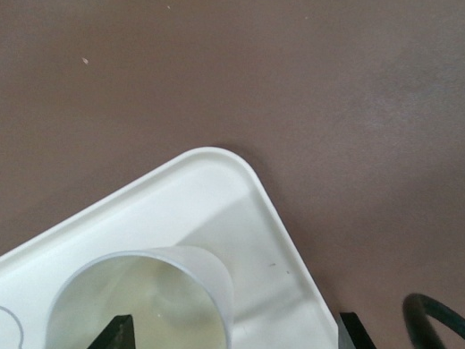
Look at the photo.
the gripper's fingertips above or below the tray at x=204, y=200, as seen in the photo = below
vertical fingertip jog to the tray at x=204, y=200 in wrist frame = 49 millimetres up
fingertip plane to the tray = 58 millimetres
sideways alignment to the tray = 23 millimetres to the left
